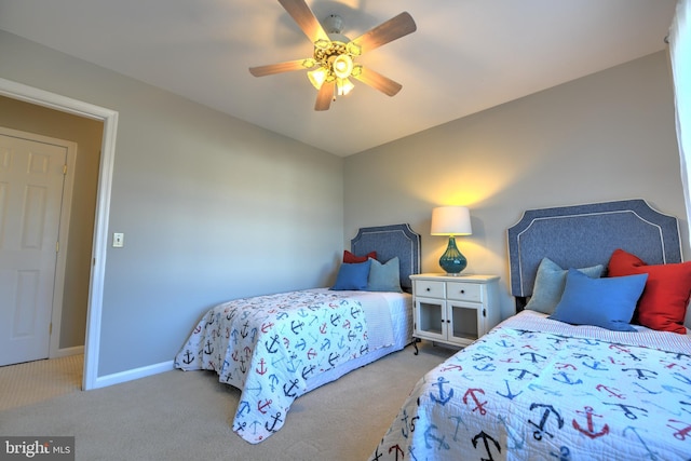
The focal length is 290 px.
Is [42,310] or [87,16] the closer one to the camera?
[87,16]

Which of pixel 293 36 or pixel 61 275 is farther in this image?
pixel 61 275

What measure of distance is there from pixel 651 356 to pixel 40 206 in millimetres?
4678

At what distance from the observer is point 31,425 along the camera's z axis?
1.64 meters

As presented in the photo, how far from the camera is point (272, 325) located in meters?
1.94

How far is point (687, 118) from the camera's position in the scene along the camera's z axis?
1.44 metres

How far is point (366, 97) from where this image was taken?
2678 mm

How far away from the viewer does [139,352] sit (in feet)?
7.68

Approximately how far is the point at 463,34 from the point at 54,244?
4.11 metres

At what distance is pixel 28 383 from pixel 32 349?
731mm

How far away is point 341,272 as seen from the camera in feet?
11.0

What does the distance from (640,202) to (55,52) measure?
14.6 feet

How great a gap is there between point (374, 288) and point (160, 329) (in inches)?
81.3

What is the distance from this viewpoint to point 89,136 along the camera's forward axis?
311cm

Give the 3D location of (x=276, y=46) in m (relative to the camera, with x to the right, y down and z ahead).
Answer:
(-0.49, -1.31, 2.04)

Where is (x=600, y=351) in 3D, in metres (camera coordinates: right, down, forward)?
(1.18, 0.56, 1.32)

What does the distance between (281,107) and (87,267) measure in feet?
8.74

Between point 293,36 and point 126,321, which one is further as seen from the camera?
point 126,321

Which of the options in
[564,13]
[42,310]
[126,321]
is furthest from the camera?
[42,310]

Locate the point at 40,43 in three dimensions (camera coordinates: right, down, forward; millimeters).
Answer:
(-2170, -1329, 2029)

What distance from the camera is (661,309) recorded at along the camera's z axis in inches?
66.7

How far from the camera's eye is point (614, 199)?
87.7 inches

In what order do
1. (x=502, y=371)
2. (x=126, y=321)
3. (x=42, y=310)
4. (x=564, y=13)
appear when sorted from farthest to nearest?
(x=42, y=310) → (x=126, y=321) → (x=564, y=13) → (x=502, y=371)
